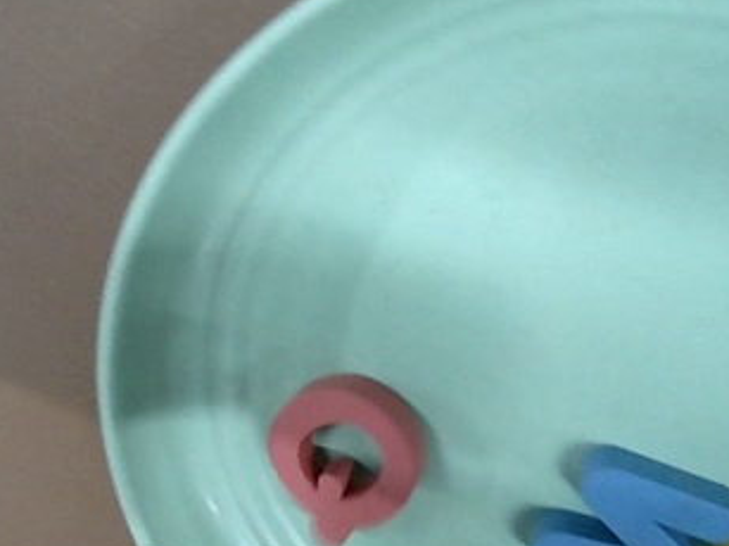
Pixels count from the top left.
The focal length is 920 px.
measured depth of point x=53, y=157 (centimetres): 19.7
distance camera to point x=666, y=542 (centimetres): 18.2
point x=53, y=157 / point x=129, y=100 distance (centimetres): 2.3
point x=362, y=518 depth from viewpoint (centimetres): 19.9
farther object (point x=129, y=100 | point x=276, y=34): point x=129, y=100
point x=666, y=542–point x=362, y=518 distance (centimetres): 6.3
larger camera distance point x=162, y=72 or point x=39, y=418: point x=39, y=418
